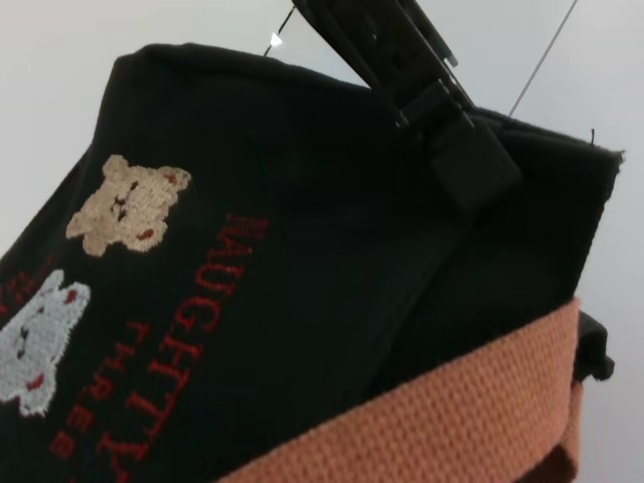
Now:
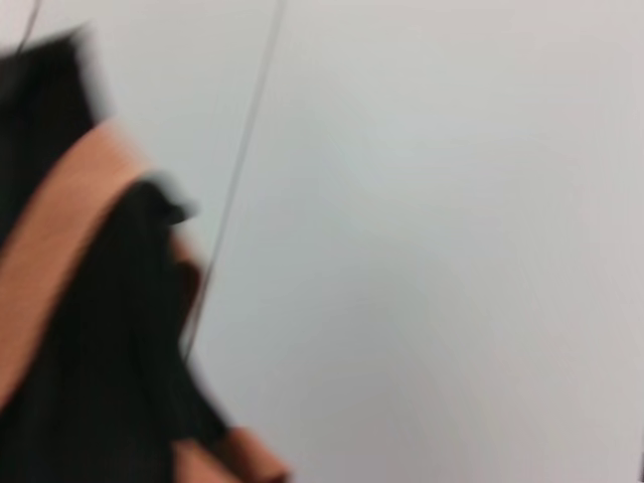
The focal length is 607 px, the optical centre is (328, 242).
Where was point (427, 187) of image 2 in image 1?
out of view
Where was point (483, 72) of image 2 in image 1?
out of view
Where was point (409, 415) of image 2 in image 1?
out of view
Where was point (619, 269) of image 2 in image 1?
out of view
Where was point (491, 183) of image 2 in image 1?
out of view
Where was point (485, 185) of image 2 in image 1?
out of view
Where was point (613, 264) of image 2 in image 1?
out of view
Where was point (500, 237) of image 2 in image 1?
out of view
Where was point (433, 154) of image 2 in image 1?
out of view
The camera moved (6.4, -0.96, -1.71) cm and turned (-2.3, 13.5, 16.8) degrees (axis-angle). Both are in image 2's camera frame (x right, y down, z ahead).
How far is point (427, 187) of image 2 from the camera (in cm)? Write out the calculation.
Match in image 1: out of view, so can't triangulate
Depth ≈ 52.7 cm
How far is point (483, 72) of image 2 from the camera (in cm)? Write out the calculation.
Match in image 1: out of view, so can't triangulate
Depth ≈ 52.7 cm
